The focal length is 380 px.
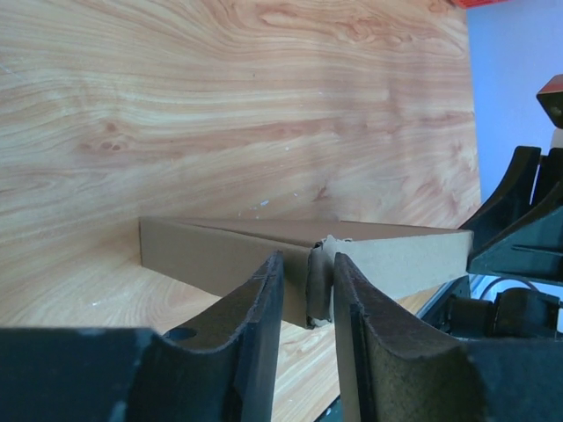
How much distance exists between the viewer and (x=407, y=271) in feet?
0.65

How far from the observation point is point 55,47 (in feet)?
0.67

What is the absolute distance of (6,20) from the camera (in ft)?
0.62

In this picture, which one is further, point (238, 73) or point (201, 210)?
point (238, 73)

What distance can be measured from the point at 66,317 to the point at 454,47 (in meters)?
0.68

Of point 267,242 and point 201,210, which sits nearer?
point 267,242

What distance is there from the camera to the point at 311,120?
351 millimetres

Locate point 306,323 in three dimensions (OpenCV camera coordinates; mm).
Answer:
(10, 42, 142)

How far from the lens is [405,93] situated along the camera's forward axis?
492mm

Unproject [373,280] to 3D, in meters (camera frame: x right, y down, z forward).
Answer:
(0.042, 0.032, 0.169)

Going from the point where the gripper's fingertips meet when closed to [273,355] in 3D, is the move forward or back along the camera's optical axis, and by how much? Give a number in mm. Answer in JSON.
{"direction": "back", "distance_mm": 36}

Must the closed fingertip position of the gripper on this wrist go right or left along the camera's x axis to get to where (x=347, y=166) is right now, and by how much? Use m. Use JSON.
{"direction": "right", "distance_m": 0.058}

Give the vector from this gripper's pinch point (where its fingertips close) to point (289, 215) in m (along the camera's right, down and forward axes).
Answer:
(-0.003, -0.015, 0.179)

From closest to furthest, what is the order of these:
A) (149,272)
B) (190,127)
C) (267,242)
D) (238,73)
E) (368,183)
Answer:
(267,242)
(149,272)
(190,127)
(238,73)
(368,183)

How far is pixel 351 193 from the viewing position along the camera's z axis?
397 mm

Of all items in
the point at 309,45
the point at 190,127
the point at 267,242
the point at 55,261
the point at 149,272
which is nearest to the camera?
the point at 267,242

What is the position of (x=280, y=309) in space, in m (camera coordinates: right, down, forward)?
(0.000, 0.033, 0.130)

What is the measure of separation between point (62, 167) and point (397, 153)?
37.6 centimetres

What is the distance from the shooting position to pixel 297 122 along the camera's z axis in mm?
337

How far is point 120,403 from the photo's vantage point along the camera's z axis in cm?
3.1

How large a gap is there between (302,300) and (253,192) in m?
0.17

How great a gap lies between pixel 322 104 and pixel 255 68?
8.6 centimetres

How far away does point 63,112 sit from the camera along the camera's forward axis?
0.20 m

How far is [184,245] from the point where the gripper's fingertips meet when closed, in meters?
0.08

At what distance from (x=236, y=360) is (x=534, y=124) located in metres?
0.81

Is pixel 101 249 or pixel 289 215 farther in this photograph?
pixel 289 215

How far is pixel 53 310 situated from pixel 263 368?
6.18 inches
